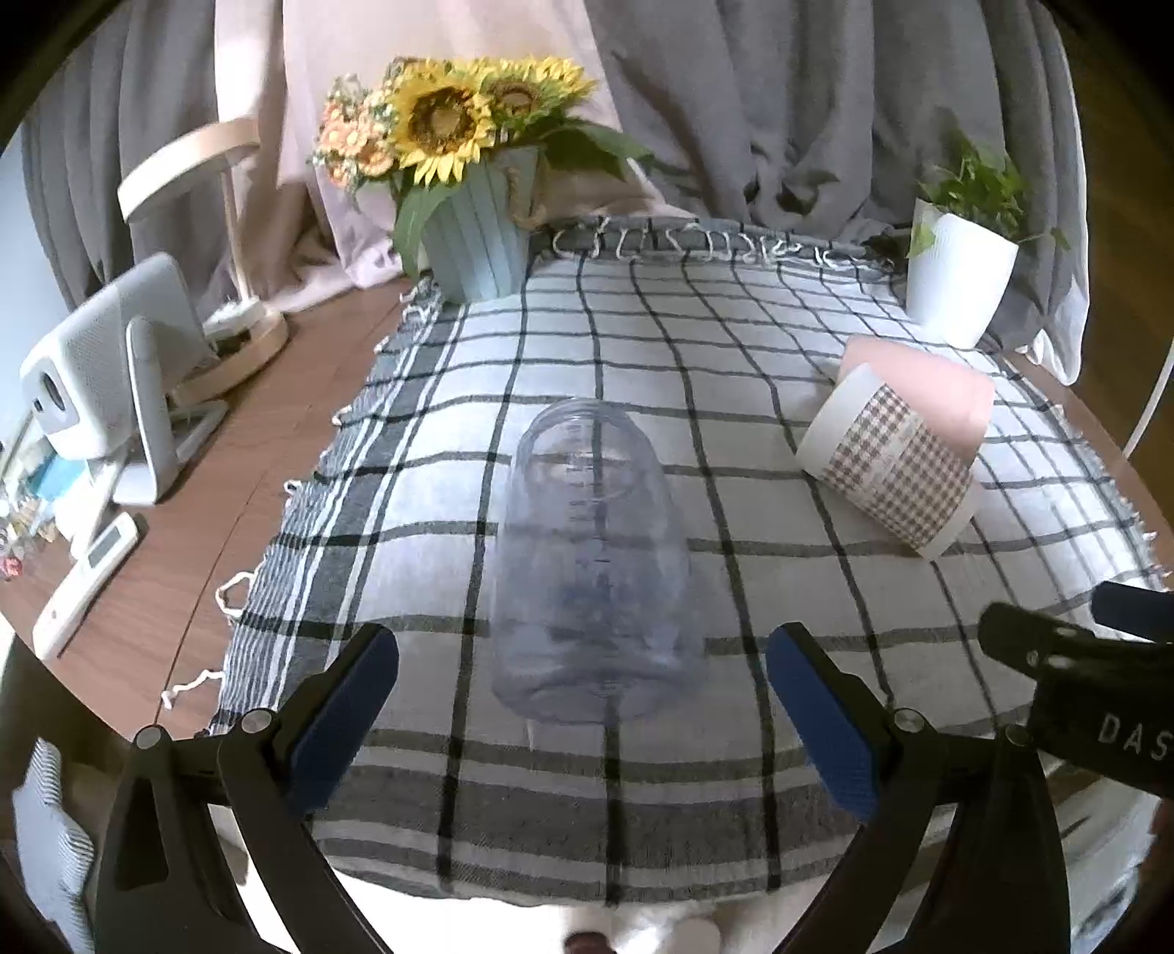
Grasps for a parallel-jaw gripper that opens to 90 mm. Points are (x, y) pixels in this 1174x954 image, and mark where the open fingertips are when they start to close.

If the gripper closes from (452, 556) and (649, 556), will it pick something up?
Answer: No

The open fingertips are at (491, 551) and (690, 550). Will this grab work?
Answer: Yes

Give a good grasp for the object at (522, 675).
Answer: [[489, 555], [690, 545]]

